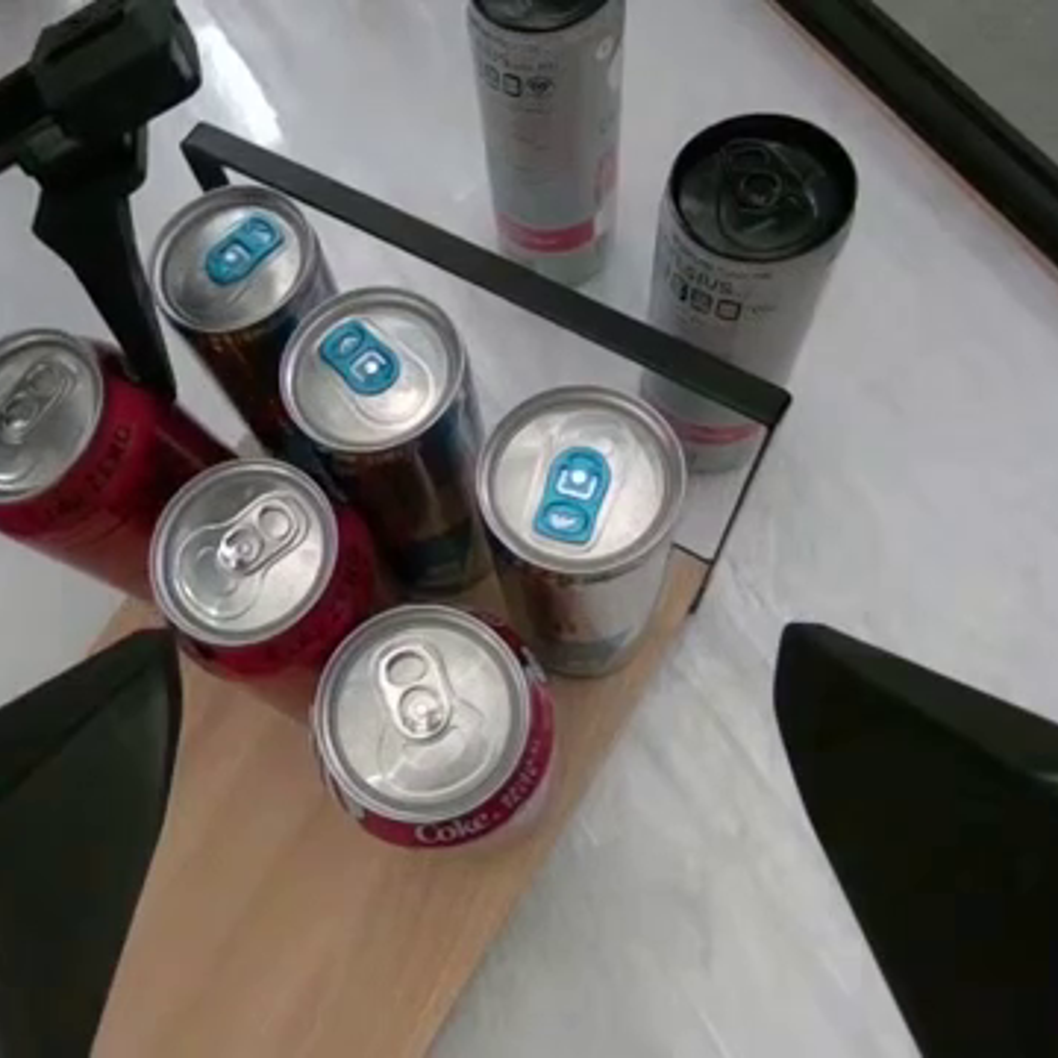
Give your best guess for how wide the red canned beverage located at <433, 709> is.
about 6.1 centimeters

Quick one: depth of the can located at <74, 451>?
about 26.0 centimeters

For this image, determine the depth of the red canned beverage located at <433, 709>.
about 23.8 centimeters

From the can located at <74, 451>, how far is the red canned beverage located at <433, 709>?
about 11.9 centimeters

